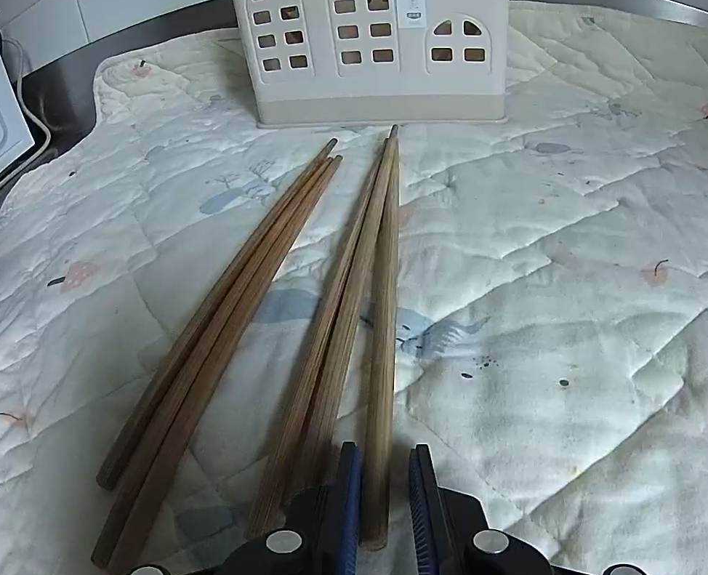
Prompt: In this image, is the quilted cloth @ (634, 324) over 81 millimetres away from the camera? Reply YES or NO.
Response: YES

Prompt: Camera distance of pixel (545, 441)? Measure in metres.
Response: 0.118 metres

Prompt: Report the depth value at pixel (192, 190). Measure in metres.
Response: 0.271 metres

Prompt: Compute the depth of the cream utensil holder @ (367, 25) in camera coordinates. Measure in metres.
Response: 0.265 metres

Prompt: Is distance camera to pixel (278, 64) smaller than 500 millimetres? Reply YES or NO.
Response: YES

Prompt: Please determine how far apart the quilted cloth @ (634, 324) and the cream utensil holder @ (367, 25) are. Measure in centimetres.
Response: 24.5 centimetres

